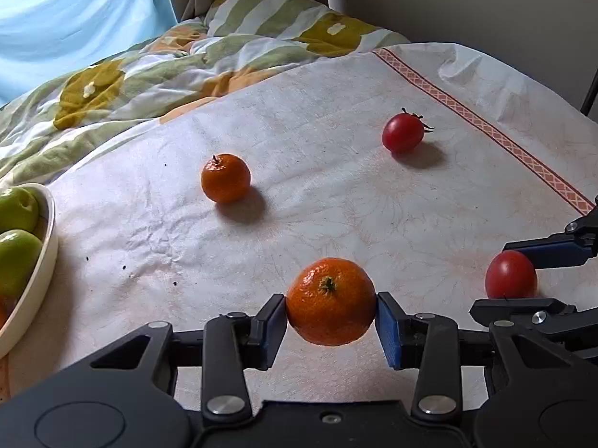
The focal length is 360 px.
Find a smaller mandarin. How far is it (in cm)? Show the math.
Location: (225, 178)
Endpoints: (225, 153), (225, 204)
Size in the image = 204 - 153 = 51 px
Actual size ≈ 3.7 cm
Depth = focal length × actual size / size in the image = 360 × 3.7 / 51 = 26.1 cm
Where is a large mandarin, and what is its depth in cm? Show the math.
Location: (331, 302)
Endpoints: (330, 257), (330, 346)
Size in the image = 346 - 257 = 89 px
Actual size ≈ 3.6 cm
Depth = focal length × actual size / size in the image = 360 × 3.6 / 89 = 14.6 cm
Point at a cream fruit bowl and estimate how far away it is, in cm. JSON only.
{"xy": [44, 267], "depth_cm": 20.0}
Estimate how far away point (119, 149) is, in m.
0.330
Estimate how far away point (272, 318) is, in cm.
12.0
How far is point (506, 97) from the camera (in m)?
0.287
